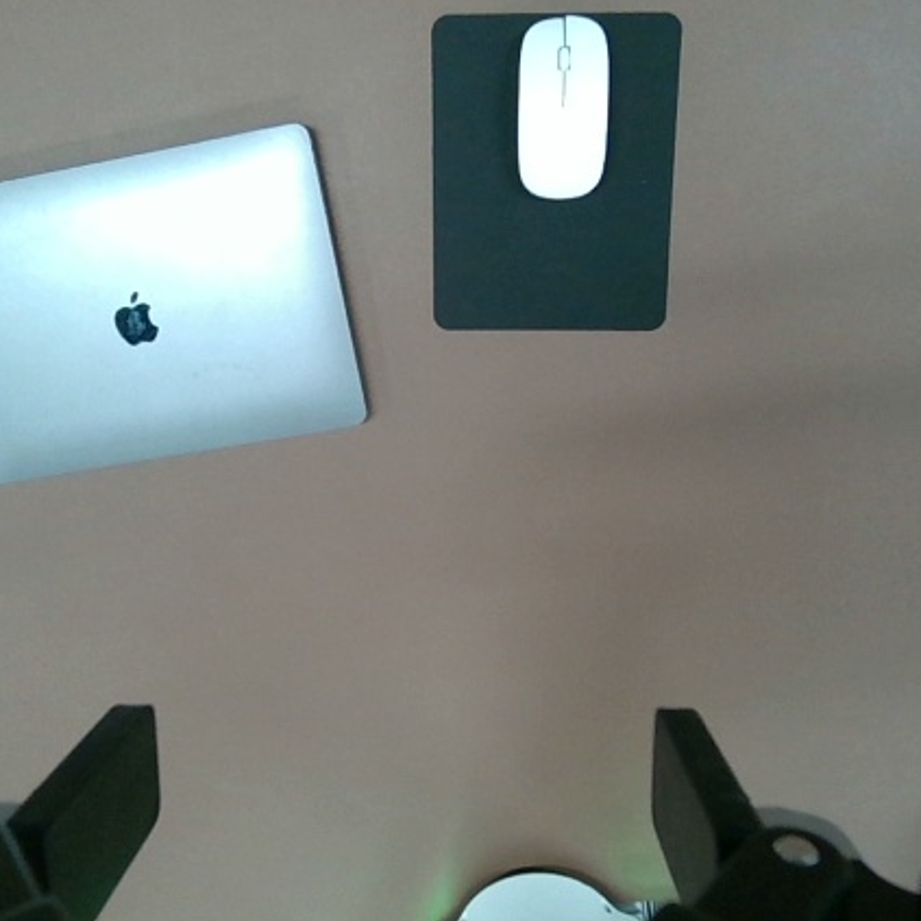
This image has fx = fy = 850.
If the mouse rested centered on top of the silver laptop, would it hide the silver laptop from a camera looking straight down?
No

If you guide a person sharing the camera's view toward the silver laptop by clock directions, with 12 straight ahead, is it closer to 3 o'clock or 9 o'clock?
9 o'clock

Which direction, left or right, would a camera pan that heads away from the silver laptop?
Right

If you need the longer item, which of the mouse or the silver laptop should you not choose?
The mouse

